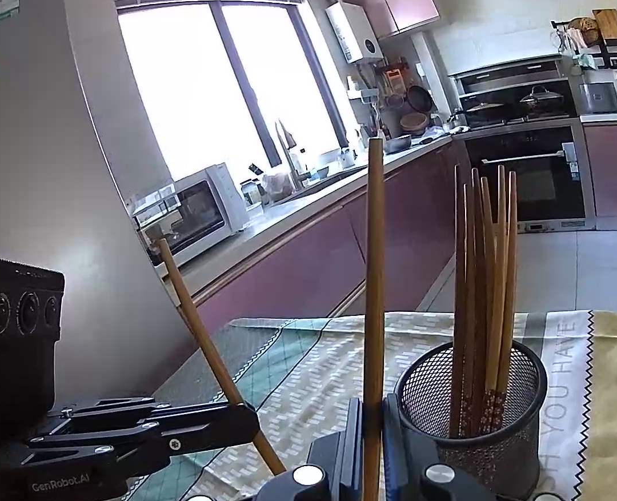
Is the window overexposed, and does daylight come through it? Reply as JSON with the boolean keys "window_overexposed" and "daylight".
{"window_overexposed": true, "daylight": true}

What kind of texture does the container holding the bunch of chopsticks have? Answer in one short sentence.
It has a black mesh texture with many small holes.

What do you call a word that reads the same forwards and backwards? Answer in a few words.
A palindrome

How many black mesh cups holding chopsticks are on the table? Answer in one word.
One

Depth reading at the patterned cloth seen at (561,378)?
0.231 meters.

